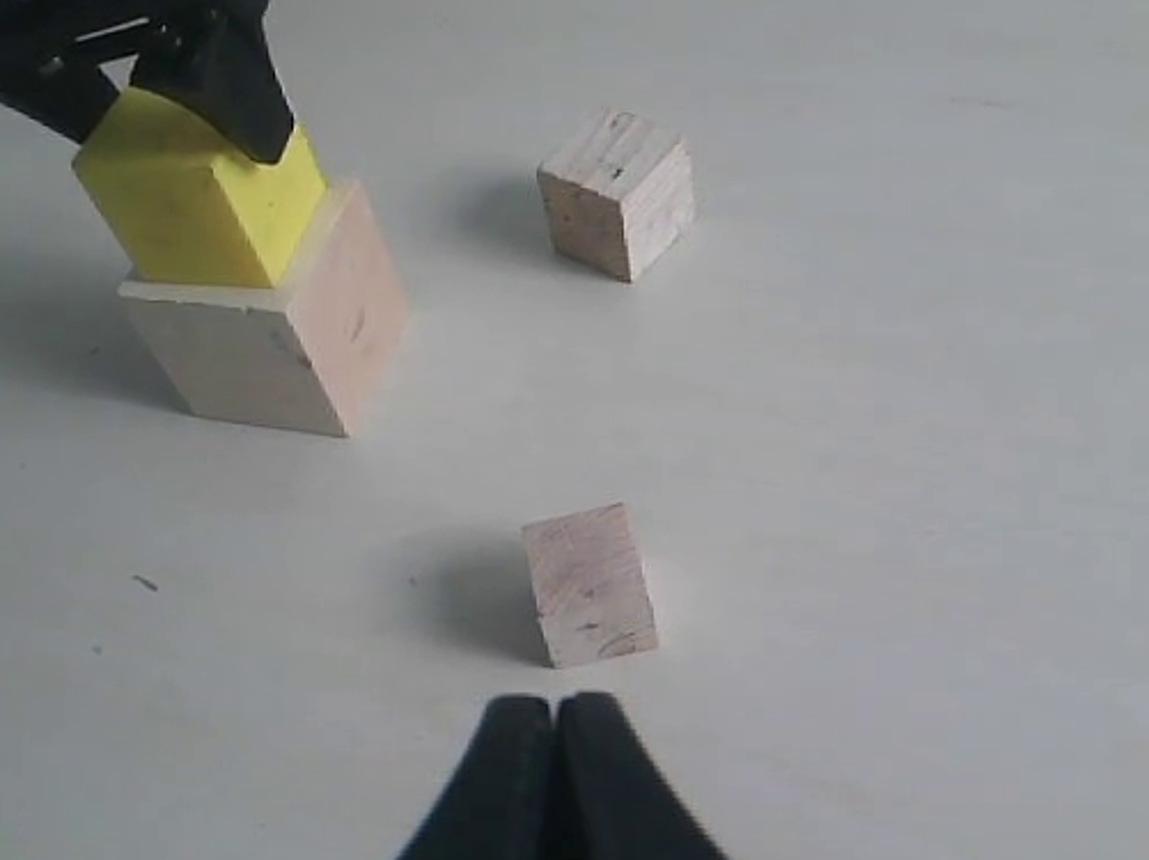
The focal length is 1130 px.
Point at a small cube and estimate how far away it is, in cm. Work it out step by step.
Pixel: (618, 186)
Opposite edges: (558, 250), (680, 136)
Span in the image = sqrt((680 - 558)^2 + (250 - 136)^2) = 167 px
Actual span: about 7.8 cm
Distance from the camera = focal length * actual span / span in the image = 1130 * 7.8 / 167 = 52.8 cm
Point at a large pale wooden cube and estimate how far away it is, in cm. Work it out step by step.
Pixel: (292, 354)
Opposite edges: (177, 387), (399, 282)
Span in the image = sqrt((399 - 177)^2 + (387 - 282)^2) = 246 px
Actual span: about 10.9 cm
Distance from the camera = focal length * actual span / span in the image = 1130 * 10.9 / 246 = 50.1 cm
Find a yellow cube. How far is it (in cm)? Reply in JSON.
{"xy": [189, 205], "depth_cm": 41.7}
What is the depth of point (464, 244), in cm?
56.2
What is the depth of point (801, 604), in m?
0.412
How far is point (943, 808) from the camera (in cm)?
36.1
